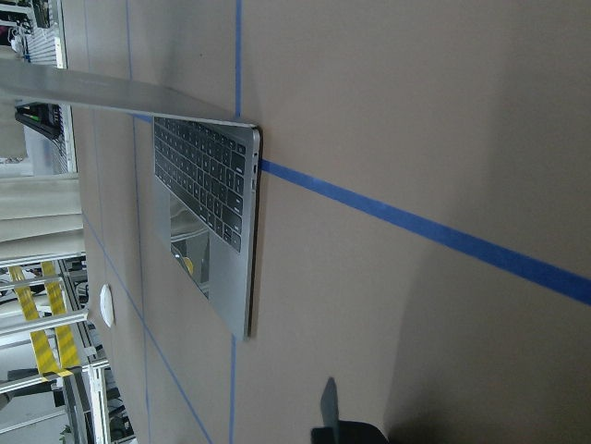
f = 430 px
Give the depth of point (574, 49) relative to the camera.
15.2 centimetres
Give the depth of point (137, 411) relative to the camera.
89.1 centimetres
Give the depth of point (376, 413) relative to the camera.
26.2 centimetres
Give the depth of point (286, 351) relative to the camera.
35.9 centimetres
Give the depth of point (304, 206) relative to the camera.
31.2 centimetres
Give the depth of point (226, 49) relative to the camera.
39.0 centimetres
